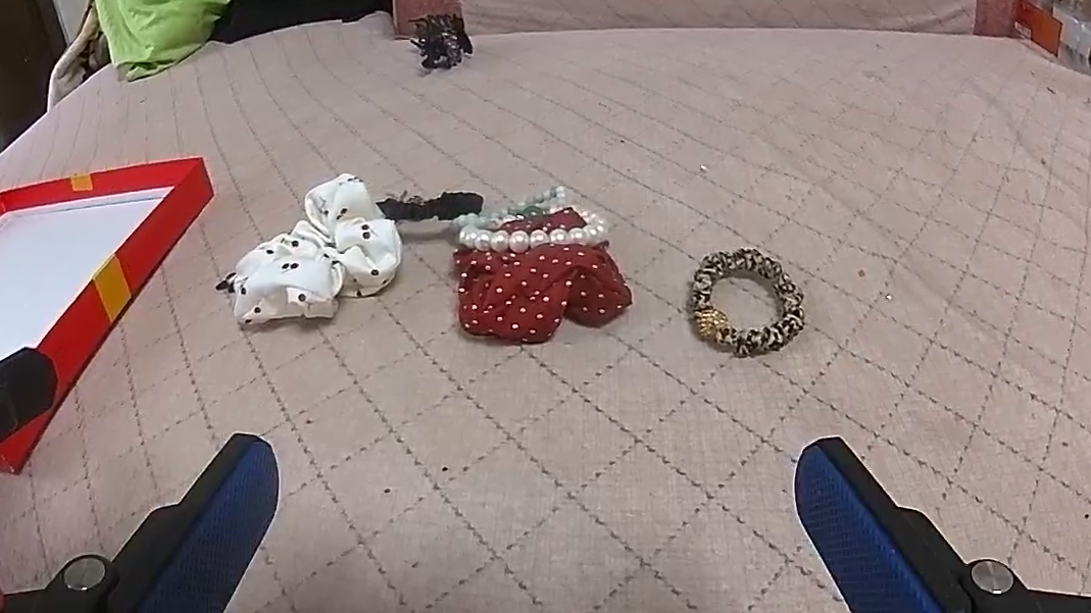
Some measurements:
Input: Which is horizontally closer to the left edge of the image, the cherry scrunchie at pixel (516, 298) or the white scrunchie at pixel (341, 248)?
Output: The white scrunchie.
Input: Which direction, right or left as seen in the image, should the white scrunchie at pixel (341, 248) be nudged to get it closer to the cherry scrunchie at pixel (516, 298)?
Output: Right.
